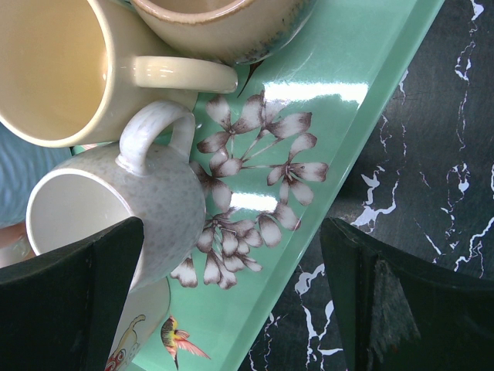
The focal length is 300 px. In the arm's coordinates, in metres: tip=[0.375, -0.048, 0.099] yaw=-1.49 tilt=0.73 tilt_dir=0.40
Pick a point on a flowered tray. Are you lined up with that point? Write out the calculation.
Flowered tray: at (355, 93)
Spot straight below the gripper: (263, 190)
Error right in the picture: about 0.060 m
Error up in the picture: about 0.068 m
Picture right, in the arm's axes = (cos(yaw), sin(yaw)) = (cos(-1.49), sin(-1.49)) = (0.081, -0.997)
Picture up, in the arm's axes = (-sin(yaw), cos(yaw)) = (0.997, 0.081)
Move = error right * picture right + error up * picture up = 0.060 * (0.081, -0.997) + 0.068 * (0.997, 0.081) = (0.073, -0.054) m
Target = tip + move = (0.375, -0.048) + (0.073, -0.054) = (0.448, -0.102) m
Length of the move = sqrt(0.073^2 + (-0.054)^2) = 0.091 m
Lined up (within 0.02 m)? 0.091 >= 0.02, so no
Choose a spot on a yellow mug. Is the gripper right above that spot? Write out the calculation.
Yellow mug: at (46, 69)
Spot straight below the gripper: (263, 190)
Error right in the picture: about -0.121 m
Error up in the picture: about 0.079 m
Picture right, in the arm's axes = (cos(yaw), sin(yaw)) = (cos(-1.49), sin(-1.49)) = (0.081, -0.997)
Picture up, in the arm's axes = (-sin(yaw), cos(yaw)) = (0.997, 0.081)
Move = error right * picture right + error up * picture up = -0.121 * (0.081, -0.997) + 0.079 * (0.997, 0.081) = (0.069, 0.127) m
Target = tip + move = (0.375, -0.048) + (0.069, 0.127) = (0.444, 0.079) m
Length of the move = sqrt(0.069^2 + 0.127^2) = 0.145 m
Lined up (within 0.02 m)? 0.145 >= 0.02, so no
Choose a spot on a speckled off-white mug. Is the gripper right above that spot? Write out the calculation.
Speckled off-white mug: at (116, 209)
Spot straight below the gripper: (263, 190)
Error right in the picture: about -0.105 m
Error up in the picture: about -0.014 m
Picture right, in the arm's axes = (cos(yaw), sin(yaw)) = (cos(-1.49), sin(-1.49)) = (0.081, -0.997)
Picture up, in the arm's axes = (-sin(yaw), cos(yaw)) = (0.997, 0.081)
Move = error right * picture right + error up * picture up = -0.105 * (0.081, -0.997) + (-0.014) * (0.997, 0.081) = (-0.022, 0.104) m
Target = tip + move = (0.375, -0.048) + (-0.022, 0.104) = (0.353, 0.056) m
Length of the move = sqrt((-0.022)^2 + 0.104^2) = 0.106 m
Lined up (within 0.02 m)? 0.106 >= 0.02, so no
